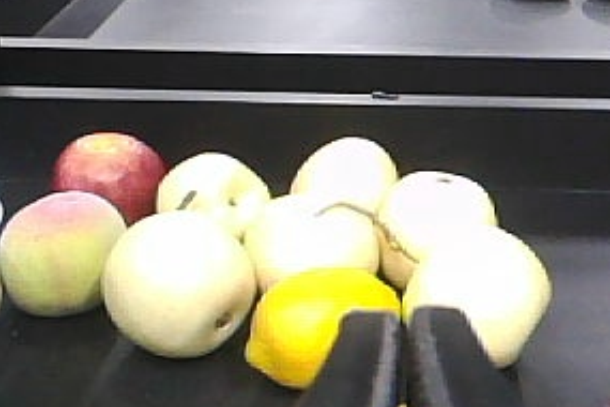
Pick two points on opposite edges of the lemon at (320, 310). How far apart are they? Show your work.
Actual size ≈ 8.0 cm
Edge pixels: (253, 365), (368, 272)
Size in the image = √((368 - 253)² + (365 - 272)²) = 148 px
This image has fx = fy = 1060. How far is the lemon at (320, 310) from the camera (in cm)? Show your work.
Distance from the camera = focal length · actual size / size in the image = 1060 · 8.0 / 148 = 57.3 cm
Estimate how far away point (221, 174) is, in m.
0.689
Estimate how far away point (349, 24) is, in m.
1.208
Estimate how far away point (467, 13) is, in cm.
126.0
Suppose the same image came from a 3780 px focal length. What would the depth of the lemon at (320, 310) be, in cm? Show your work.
Distance from the camera = focal length · actual size / size in the image = 3780 · 8.0 / 148 = 204.3 cm
